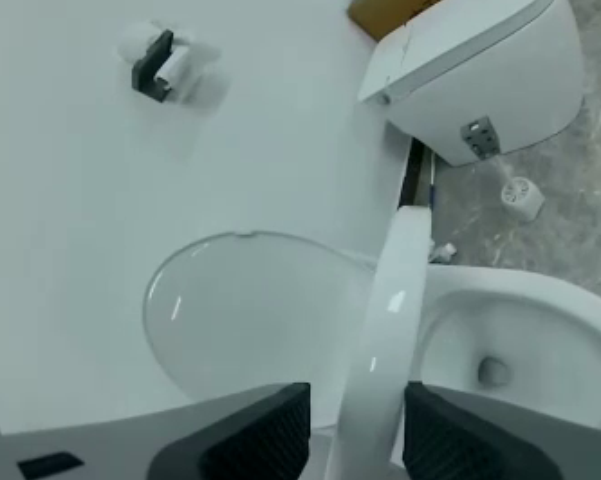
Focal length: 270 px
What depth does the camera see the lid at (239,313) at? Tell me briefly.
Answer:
46.6 cm, roughly.
